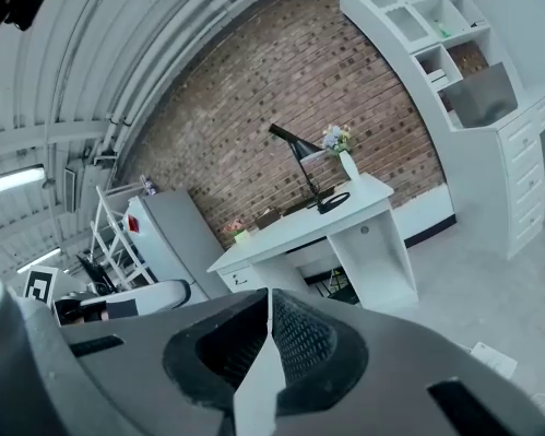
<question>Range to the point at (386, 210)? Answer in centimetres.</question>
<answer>Approx. 62.7 centimetres.</answer>
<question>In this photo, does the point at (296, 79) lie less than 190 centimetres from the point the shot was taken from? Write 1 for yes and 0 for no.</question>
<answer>1</answer>
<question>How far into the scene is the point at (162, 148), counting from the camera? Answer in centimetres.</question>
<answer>Approx. 155.9 centimetres.</answer>
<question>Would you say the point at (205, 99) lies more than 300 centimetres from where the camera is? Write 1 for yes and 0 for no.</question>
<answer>0</answer>
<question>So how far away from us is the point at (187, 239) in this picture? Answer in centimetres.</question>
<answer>Approx. 135.7 centimetres.</answer>
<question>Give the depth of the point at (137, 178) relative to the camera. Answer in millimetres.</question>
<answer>Approx. 1867 millimetres.</answer>
